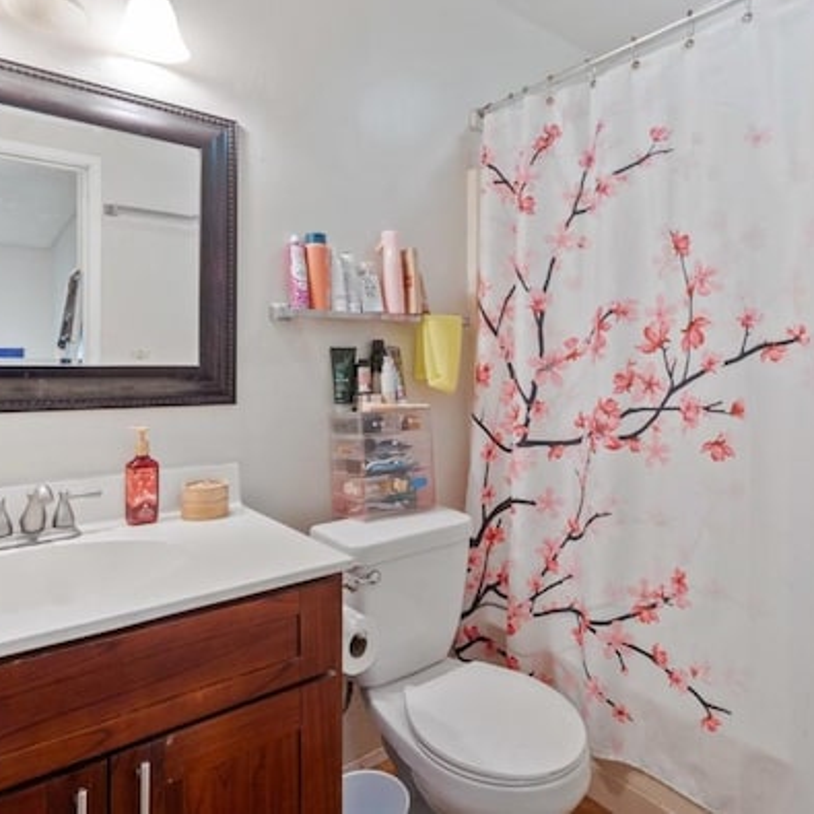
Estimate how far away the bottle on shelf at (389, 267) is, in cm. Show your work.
Edges: (387, 230), (396, 314)
Real size: about 23.2 cm
Size in the image = sqrt((396 - 387)^2 + (314 - 230)^2) = 84 px
Focal length: about 650 px
Distance from the camera = focal length * real size / size in the image = 650 * 23.2 / 84 = 179.5 cm
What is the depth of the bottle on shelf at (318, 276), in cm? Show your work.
Edges: (316, 232), (320, 311)
Real size: about 20.0 cm
Size in the image = sqrt((320 - 316)^2 + (311 - 232)^2) = 79 px
Distance from the camera = focal length * real size / size in the image = 650 * 20.0 / 79 = 164.6 cm
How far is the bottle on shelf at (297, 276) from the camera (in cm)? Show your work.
Edges: (293, 234), (299, 310)
Real size: about 18.8 cm
Size in the image = sqrt((299 - 293)^2 + (310 - 234)^2) = 76 px
Distance from the camera = focal length * real size / size in the image = 650 * 18.8 / 76 = 160.8 cm
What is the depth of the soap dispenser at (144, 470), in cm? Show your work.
Edges: (142, 427), (141, 525)
Real size: about 20.6 cm
Size in the image = sqrt((142 - 141)^2 + (525 - 427)^2) = 98 px
Distance from the camera = focal length * real size / size in the image = 650 * 20.6 / 98 = 136.6 cm
